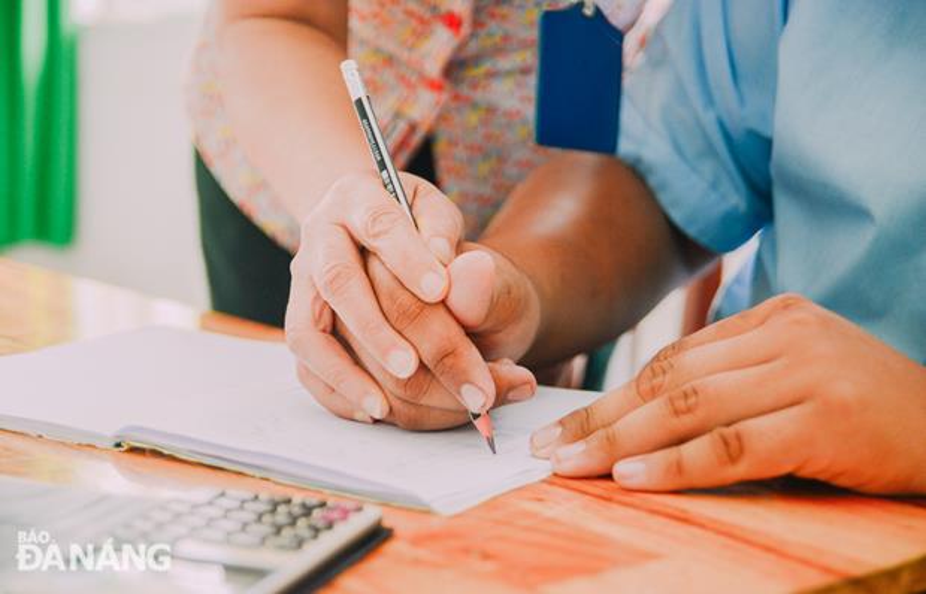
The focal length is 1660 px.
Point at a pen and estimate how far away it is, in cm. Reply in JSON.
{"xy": [392, 185], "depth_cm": 63.8}
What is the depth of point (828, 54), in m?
0.697
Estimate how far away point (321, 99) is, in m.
0.769
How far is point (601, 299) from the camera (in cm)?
77.9
